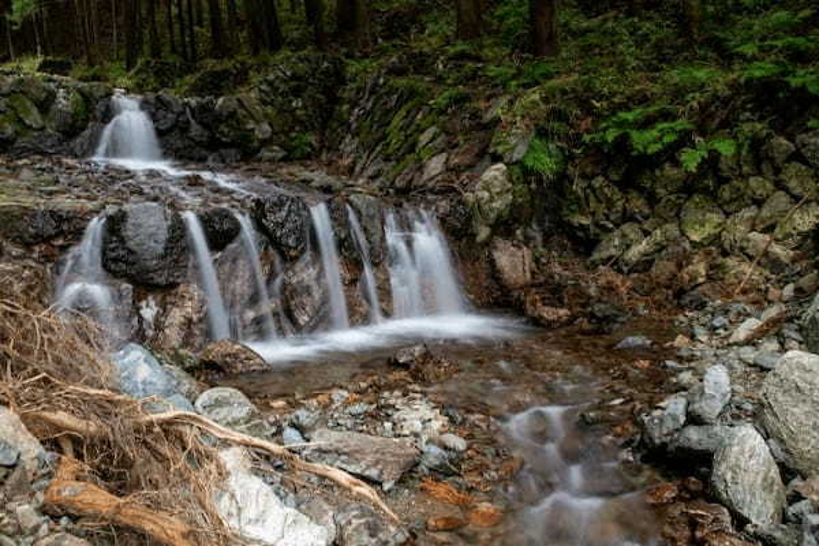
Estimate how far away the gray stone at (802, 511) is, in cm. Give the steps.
Endpoints: (785, 515), (818, 507)
Real size ≈ 22.1 cm
Size in pixels = sqrt((818 - 785)^2 + (515 - 507)^2) = 34 px
Focal length ≈ 560 px
Depth = focal length * real size / size in pixels = 560 * 22.1 / 34 = 364.0 cm
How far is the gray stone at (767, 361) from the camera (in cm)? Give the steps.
Endpoints: (754, 355), (781, 355)
Real size ≈ 27.8 cm
Size in pixels = 781 - 754 = 27 px
Depth = focal length * real size / size in pixels = 560 * 27.8 / 27 = 576.6 cm
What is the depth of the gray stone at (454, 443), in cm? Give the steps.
Endpoints: (438, 436), (466, 447)
Real size ≈ 27.1 cm
Size in pixels = sqrt((466 - 438)^2 + (447 - 436)^2) = 30 px
Depth = focal length * real size / size in pixels = 560 * 27.1 / 30 = 505.9 cm
